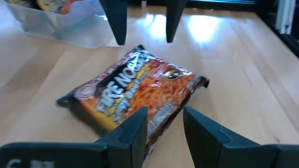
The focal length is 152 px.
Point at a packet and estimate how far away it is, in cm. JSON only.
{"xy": [133, 93], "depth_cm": 16.2}
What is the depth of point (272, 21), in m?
0.367
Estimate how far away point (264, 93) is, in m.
0.220
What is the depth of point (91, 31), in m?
0.302
